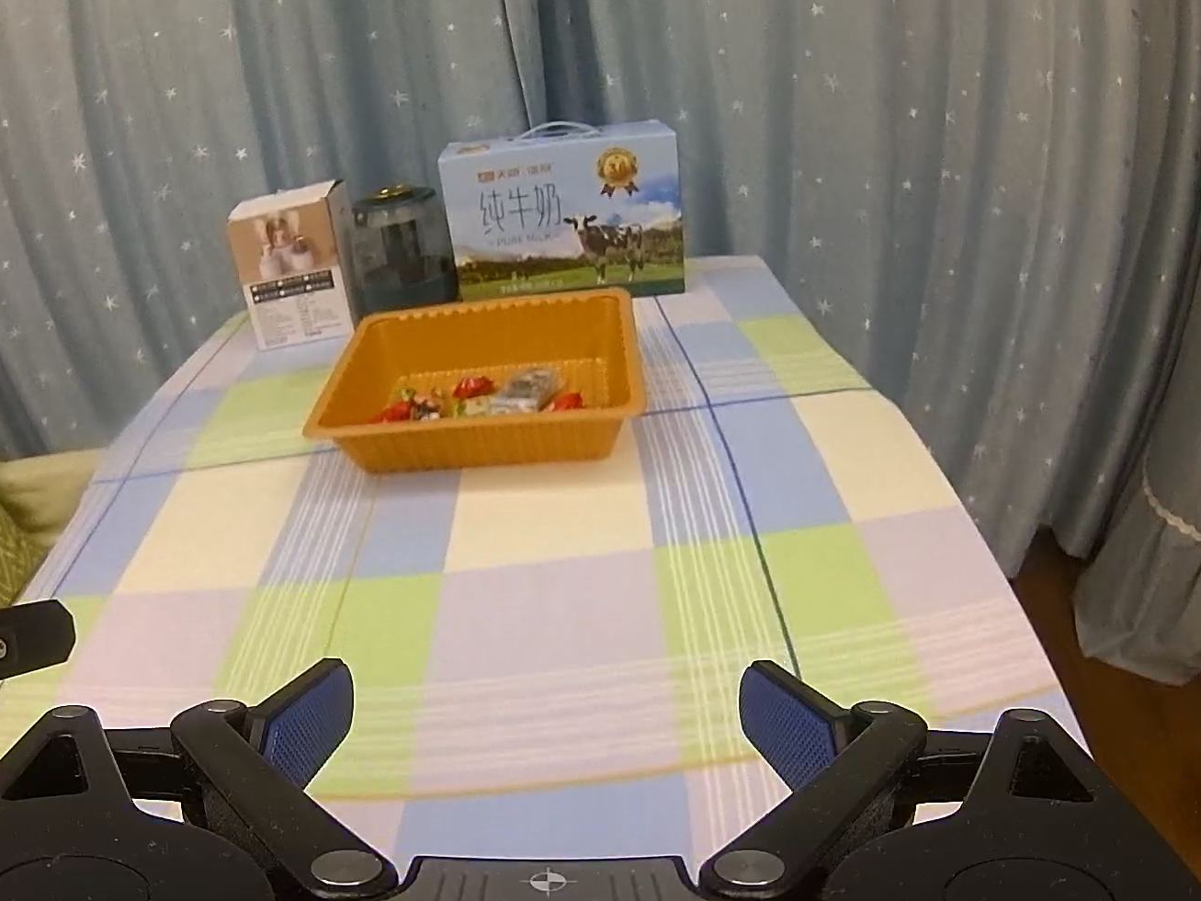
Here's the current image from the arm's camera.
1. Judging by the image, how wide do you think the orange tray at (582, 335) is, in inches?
10.7 in
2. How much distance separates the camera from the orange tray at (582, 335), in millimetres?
664 mm
